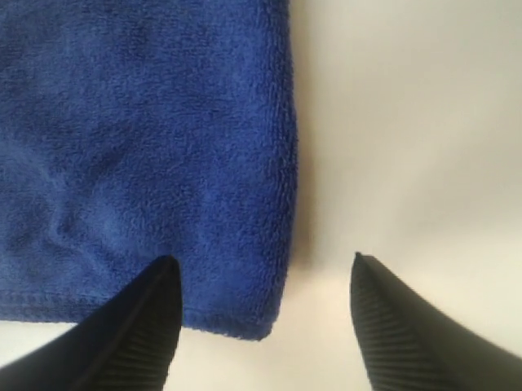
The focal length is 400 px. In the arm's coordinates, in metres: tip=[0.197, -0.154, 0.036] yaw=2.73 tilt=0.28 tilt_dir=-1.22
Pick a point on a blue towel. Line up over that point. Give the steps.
Blue towel: pixel (149, 138)
Spot straight below the gripper: (271, 269)
Error right in the picture ≈ -0.043 m
Error up in the picture ≈ 0.042 m
Picture right, in the arm's axes = (cos(yaw), sin(yaw)) = (cos(2.73), sin(2.73)) = (-0.916, 0.400)
Picture up, in the arm's axes = (-sin(yaw), cos(yaw)) = (-0.400, -0.916)
Move = error right * picture right + error up * picture up = -0.043 * (-0.916, 0.400) + 0.042 * (-0.400, -0.916) = (0.023, -0.056) m
New position = tip + move = (0.197, -0.154) + (0.023, -0.056) = (0.220, -0.210) m
Length of the move = sqrt(0.023^2 + (-0.056)^2) = 0.061 m
Lined up before moving (within 0.02 m)? 0.061 >= 0.02, so no
